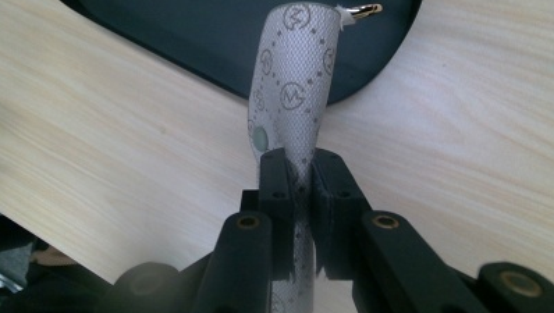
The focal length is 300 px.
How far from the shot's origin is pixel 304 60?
0.085 m

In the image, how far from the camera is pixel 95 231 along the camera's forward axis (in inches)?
10.56

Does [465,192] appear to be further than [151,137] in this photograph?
No

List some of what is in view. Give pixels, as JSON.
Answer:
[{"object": "grey monogrammed fabric key pouch", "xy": [290, 93]}]

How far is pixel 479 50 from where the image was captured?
0.192m

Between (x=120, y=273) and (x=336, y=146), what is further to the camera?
(x=120, y=273)

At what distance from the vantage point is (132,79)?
0.246 metres

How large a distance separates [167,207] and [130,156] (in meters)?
0.055

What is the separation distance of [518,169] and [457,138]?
4.1cm

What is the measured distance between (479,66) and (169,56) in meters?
0.218

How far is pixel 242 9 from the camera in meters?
0.221

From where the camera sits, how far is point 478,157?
0.199 metres

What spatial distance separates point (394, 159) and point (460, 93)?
0.058 m

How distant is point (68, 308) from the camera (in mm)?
324

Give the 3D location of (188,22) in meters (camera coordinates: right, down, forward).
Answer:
(-0.068, -0.103, 0.231)

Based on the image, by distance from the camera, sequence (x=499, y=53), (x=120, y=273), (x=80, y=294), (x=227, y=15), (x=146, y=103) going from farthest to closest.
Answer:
(x=80, y=294)
(x=120, y=273)
(x=146, y=103)
(x=227, y=15)
(x=499, y=53)

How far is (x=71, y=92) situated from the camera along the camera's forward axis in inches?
10.25

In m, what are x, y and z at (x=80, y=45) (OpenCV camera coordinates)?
(-0.170, -0.096, 0.254)
